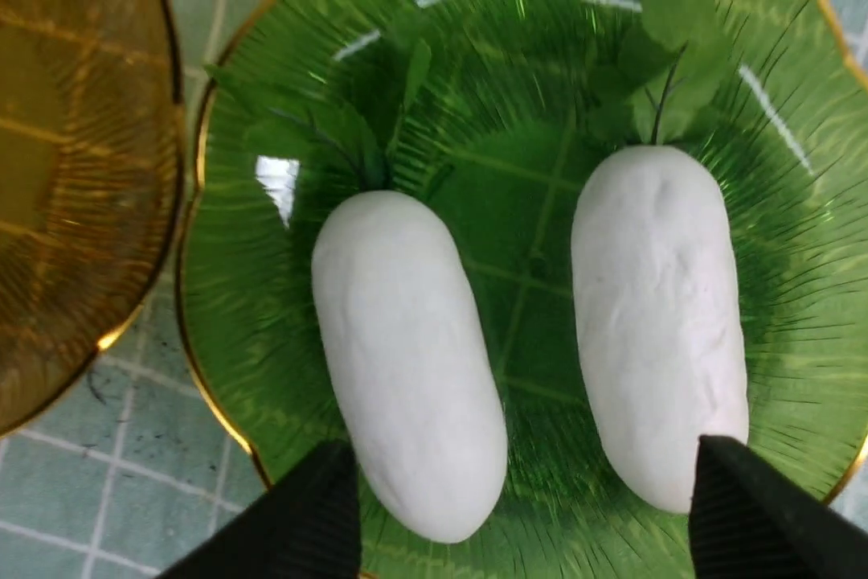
Compute the real length of the radish located at (659, 328). [meters] Answer: About 0.123 meters.
Does the radish located at (659, 328) measure less than 0.08 meters from side to side? Yes or no? Answer: Yes.
